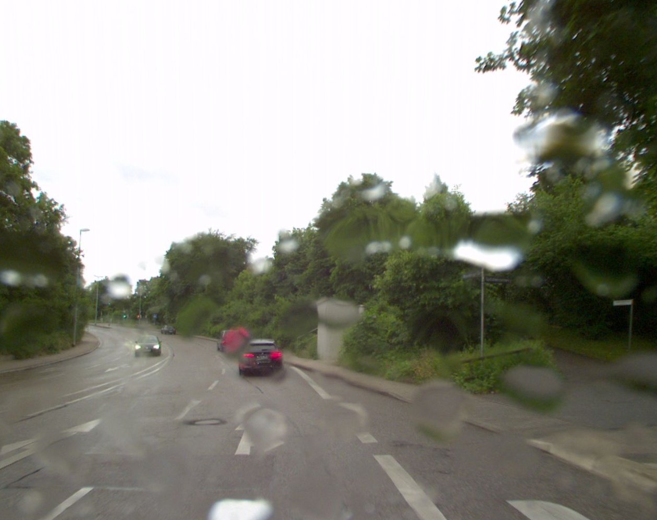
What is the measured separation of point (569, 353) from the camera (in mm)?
21553

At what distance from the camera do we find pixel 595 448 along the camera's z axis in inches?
257

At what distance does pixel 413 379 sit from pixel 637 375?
7192 millimetres

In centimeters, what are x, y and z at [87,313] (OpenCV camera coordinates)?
(-2446, 533, 4967)

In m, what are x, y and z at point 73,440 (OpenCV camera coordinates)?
(-4.02, 2.78, 7.41)

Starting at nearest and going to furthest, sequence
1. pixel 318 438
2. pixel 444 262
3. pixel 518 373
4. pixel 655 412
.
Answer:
1. pixel 318 438
2. pixel 655 412
3. pixel 518 373
4. pixel 444 262

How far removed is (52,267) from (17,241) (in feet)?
7.95

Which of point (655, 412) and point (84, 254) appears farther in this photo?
point (84, 254)

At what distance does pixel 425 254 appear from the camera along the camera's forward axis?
18375 millimetres

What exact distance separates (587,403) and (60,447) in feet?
35.4

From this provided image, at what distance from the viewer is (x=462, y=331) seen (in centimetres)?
1881

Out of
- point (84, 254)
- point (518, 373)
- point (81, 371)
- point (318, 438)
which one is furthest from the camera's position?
point (84, 254)

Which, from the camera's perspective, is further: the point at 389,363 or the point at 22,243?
the point at 22,243

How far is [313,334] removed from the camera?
36.9m

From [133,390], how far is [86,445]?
8183mm

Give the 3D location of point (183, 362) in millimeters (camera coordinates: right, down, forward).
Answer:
(-8296, 5783, 27910)

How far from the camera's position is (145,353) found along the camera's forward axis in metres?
35.6

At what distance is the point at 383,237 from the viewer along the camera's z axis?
36587 mm

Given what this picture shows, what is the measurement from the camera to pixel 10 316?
1287 inches

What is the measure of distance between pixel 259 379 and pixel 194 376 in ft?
9.98

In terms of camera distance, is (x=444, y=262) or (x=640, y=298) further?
(x=640, y=298)

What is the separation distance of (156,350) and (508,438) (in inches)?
1273

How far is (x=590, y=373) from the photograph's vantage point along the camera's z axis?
16.6 m
